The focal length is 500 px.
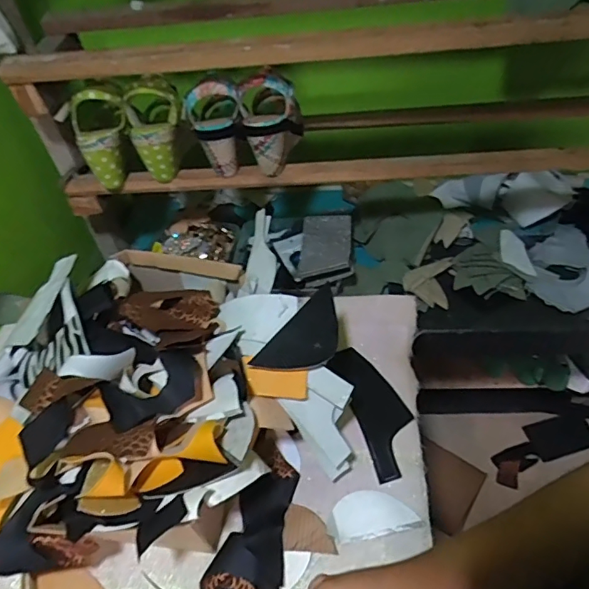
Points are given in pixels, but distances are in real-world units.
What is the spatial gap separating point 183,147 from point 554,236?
2.341 feet

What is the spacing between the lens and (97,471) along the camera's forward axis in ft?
1.568

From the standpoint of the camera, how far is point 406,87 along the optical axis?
3.354 ft

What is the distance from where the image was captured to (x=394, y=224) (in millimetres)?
983

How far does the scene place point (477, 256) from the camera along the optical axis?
3.105 feet

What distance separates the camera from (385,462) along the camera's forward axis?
0.583m

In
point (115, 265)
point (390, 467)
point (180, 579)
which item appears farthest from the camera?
point (115, 265)

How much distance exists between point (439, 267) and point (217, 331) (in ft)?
1.639

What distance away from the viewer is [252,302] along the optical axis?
22.85 inches

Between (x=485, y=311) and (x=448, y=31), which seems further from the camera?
(x=485, y=311)

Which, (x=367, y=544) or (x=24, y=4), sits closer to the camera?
(x=367, y=544)

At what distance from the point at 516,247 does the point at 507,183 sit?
0.147 m

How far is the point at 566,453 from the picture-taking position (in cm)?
133.5

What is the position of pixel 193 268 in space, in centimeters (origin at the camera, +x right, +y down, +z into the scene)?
(-13.5, -3.5, 66.9)

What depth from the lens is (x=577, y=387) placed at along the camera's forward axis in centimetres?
119.8

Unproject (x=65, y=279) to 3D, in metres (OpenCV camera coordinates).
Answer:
(-0.282, -0.018, 0.616)

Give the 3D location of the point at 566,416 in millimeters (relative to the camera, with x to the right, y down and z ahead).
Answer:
(753, 340, 1387)

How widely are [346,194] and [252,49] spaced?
0.498 m

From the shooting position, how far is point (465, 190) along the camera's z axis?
1.042 m

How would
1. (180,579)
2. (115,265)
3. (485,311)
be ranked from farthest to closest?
(485,311), (115,265), (180,579)

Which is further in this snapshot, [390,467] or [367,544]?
[390,467]

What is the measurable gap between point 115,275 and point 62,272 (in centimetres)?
6.5

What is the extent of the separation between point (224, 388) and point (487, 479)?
3.303 feet
